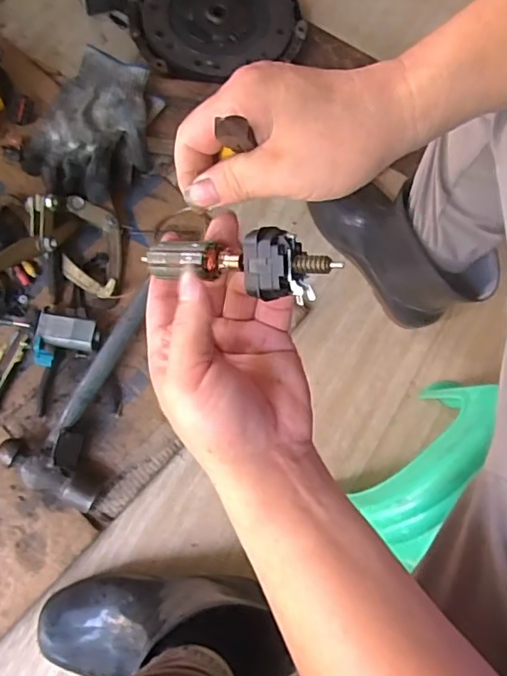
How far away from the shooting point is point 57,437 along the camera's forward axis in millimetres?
622

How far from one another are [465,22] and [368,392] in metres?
0.521

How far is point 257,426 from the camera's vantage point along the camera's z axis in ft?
0.945

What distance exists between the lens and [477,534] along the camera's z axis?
0.363 meters

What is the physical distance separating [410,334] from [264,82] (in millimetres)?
531

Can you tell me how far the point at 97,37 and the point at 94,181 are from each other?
0.305 m

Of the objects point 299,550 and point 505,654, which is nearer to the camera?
point 299,550

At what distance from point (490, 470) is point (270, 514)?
0.566ft

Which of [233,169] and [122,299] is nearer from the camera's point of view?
[233,169]

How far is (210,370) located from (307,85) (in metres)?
0.145

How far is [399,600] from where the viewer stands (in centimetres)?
27.6

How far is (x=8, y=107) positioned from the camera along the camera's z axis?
744 millimetres

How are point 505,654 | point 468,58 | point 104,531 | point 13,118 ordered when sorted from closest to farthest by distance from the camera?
1. point 468,58
2. point 505,654
3. point 104,531
4. point 13,118

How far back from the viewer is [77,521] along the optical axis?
64.2cm

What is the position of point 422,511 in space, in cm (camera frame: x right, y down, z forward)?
(13.8, 14.3, 49.5)

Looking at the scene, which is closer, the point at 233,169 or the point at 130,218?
the point at 233,169

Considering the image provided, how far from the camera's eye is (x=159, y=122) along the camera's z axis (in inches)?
28.25

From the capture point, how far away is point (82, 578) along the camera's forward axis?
63.5cm

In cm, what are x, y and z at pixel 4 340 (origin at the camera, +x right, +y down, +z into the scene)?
(-30.9, 0.2, 67.4)

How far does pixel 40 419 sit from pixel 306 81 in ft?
1.748

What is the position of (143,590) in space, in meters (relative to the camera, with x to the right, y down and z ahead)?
(-0.116, 0.260, 0.595)

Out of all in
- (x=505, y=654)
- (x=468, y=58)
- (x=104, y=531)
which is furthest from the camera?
(x=104, y=531)

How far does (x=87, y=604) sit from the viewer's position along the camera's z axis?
1.942 ft
